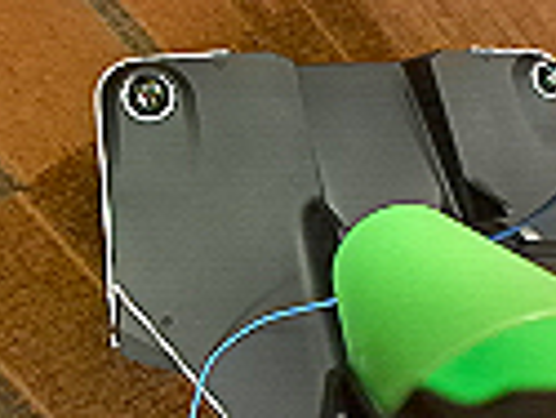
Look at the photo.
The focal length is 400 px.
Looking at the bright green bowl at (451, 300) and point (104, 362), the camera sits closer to the bright green bowl at (451, 300).
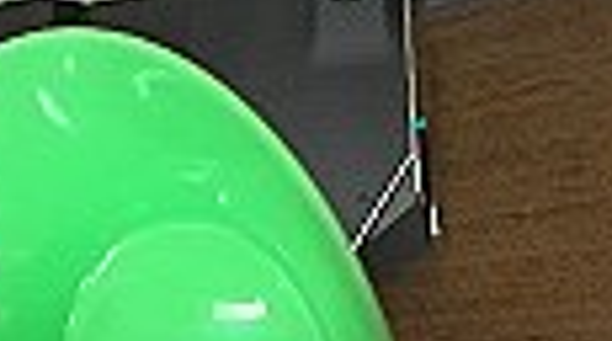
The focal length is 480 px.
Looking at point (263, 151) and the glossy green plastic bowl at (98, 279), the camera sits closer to point (263, 151).
